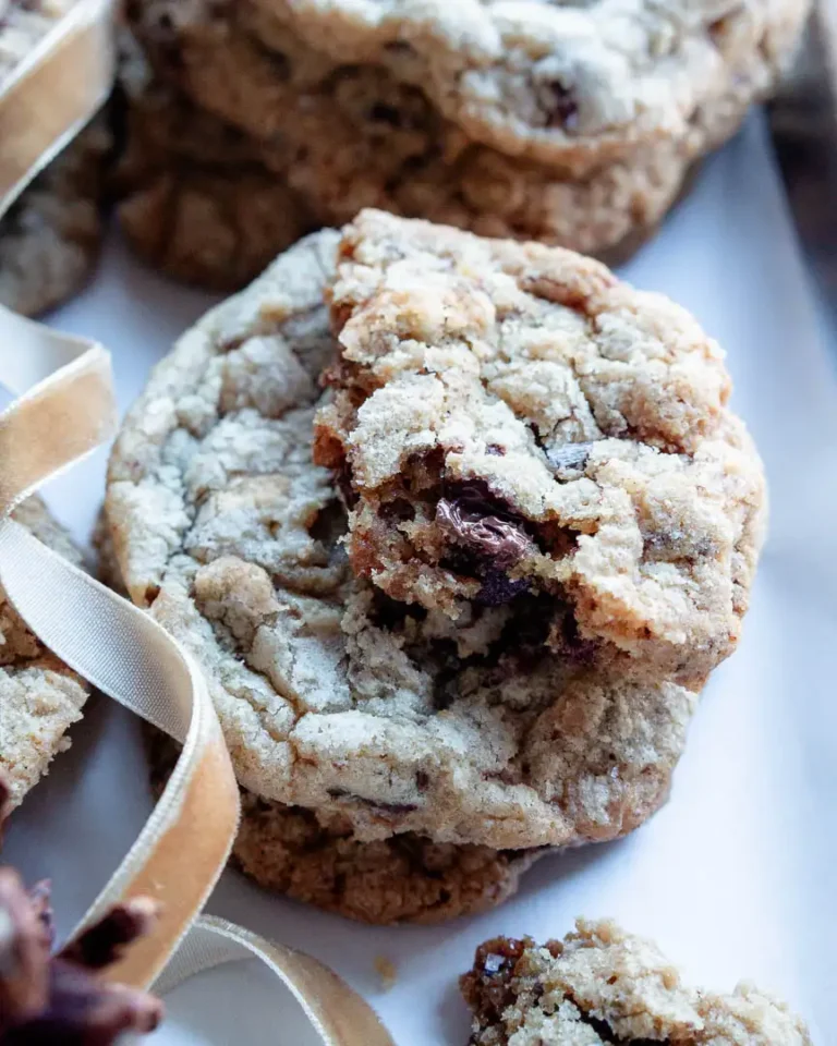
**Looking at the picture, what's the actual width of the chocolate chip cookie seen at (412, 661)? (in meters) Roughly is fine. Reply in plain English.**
To grasp the chocolate chip cookie seen at (412, 661), the gripper must open about 0.09 m.

